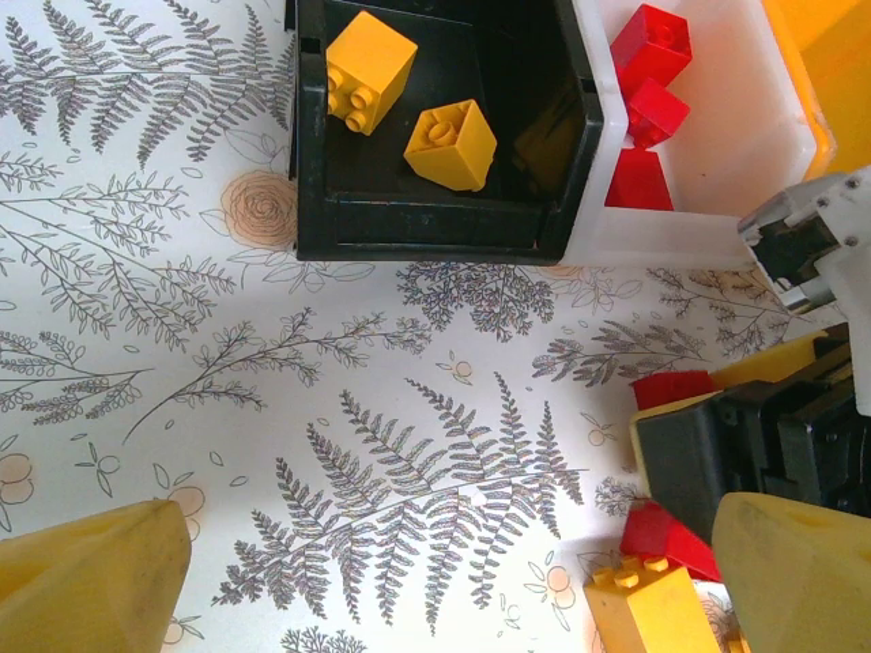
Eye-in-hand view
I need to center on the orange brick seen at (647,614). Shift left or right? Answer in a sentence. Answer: Pretty sure it's right.
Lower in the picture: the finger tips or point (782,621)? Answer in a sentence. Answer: In the picture, point (782,621) appears lower than the finger tips.
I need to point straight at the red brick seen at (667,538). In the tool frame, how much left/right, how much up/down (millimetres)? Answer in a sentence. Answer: Move the gripper 92 mm right and 103 mm down.
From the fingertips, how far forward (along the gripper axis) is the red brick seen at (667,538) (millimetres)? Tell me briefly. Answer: Approx. 90 mm.
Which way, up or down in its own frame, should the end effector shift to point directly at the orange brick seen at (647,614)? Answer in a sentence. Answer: Shift down.
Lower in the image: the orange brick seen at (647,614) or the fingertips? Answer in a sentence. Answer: The orange brick seen at (647,614) is lower in the image.
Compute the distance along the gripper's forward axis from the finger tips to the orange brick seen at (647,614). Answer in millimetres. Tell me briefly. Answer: 66 mm ahead.
